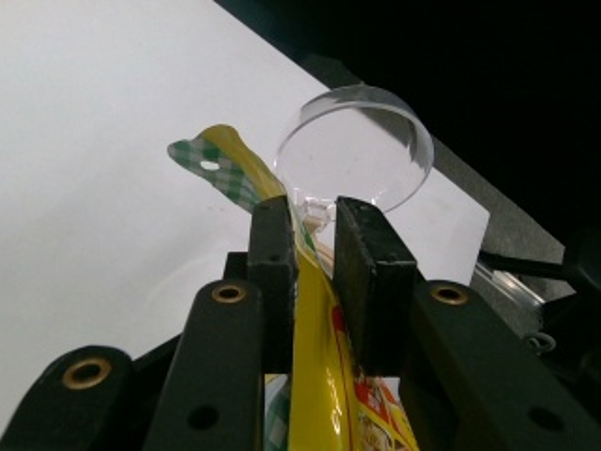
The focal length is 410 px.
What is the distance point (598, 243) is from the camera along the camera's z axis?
15.93 inches

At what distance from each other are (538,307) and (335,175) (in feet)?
4.746

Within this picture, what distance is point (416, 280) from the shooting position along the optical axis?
8.0cm

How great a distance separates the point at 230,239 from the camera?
0.328 meters

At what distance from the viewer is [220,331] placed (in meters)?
0.063

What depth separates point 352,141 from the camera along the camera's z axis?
21.5 cm

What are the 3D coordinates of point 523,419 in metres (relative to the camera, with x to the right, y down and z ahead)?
(0.026, 0.023, 0.050)

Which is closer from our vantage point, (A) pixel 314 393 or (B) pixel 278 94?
(A) pixel 314 393

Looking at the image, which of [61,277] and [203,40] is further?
[203,40]

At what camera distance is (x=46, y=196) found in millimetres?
280

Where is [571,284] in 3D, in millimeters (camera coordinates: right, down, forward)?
(249, 55, 391)

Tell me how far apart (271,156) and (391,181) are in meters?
0.182

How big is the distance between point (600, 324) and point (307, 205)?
339 millimetres

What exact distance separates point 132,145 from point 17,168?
0.085 metres

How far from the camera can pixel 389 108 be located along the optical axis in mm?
182

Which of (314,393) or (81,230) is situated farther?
(81,230)

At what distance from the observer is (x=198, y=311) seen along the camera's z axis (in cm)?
6.8
